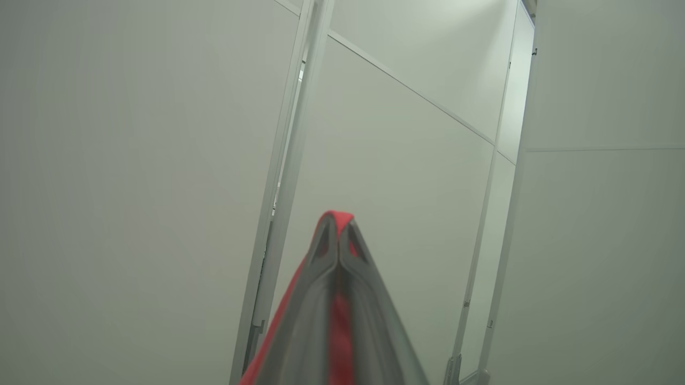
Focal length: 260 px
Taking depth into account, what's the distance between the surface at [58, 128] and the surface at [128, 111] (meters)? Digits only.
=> 0.101
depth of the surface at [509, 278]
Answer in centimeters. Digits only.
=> 111.3
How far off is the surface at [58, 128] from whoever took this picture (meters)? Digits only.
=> 0.382
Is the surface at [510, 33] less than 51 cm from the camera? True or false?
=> false
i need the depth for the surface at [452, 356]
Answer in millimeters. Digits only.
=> 1174
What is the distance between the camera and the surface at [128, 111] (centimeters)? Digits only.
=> 43.7
